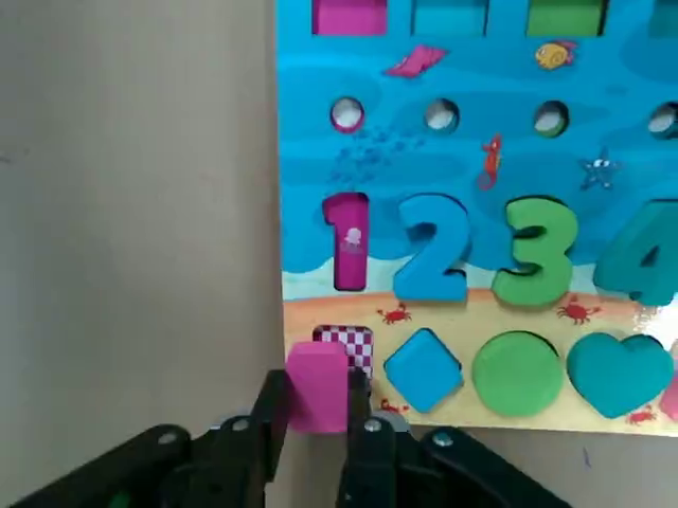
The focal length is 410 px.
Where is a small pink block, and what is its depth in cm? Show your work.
Pixel: (316, 365)
Opposite edges: (317, 342), (317, 433)
Size in the image = 433 - 342 = 91 px
Physical size ≈ 3.4 cm
Depth = focal length × physical size / size in the image = 410 × 3.4 / 91 = 15.3 cm
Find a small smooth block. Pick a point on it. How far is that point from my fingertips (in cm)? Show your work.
Where the fingertips would meet: at (319, 393), depth ≈ 15.6 cm
Small smooth block: at (618, 375), depth ≈ 15.7 cm
Ahead = object depth - fingertip depth = 15.7 - 15.6 = 0.1 cm
Right of the fingertips ≈ 11.5 cm
Down from the fingertips ≈ -0.6 cm
Distance = √(ahead² + right² + down²) = √(0.1² + 11.5² + (-0.6)²) = 11.5 cm
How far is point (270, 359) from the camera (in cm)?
17.5
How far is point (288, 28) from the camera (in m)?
0.136
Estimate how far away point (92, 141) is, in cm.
15.6
